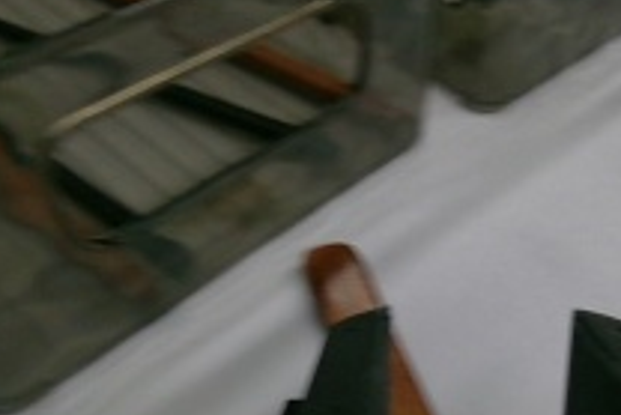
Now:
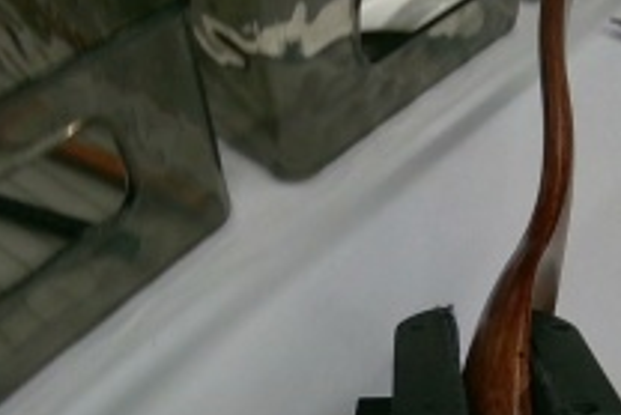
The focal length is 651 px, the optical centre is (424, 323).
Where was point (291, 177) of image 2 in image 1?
[479, 108]
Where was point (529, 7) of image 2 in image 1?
out of view
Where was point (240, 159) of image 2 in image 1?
[426, 85]
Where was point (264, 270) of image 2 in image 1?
[456, 192]
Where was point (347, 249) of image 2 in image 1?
[540, 181]
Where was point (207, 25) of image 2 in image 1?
out of view
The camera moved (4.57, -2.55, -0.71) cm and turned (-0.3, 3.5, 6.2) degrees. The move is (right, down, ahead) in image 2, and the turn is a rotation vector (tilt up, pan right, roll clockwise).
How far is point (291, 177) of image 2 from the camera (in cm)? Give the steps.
Same point in image 1: (479, 108)
Lens distortion: small
With the camera's turn undone = (479, 108) rotated by (0.3, -3.5, -6.2) degrees = (416, 102)
Disparity in x = 416 - 291 = 125 px
Pixels from centre = 416 - 424 = -8 px
Depth = (focal length × move right - pixels from centre × move ahead) / disparity = (651 × 4.57 - (-8) × (-0.71)) / 125 = (2975.07 - 5.68) / 125 = 2969.39 / 125 = 23.8 cm
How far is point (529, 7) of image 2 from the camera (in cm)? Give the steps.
Same point in image 1: out of view, so can't triangulate
Depth by eye ≈ 31.3 cm
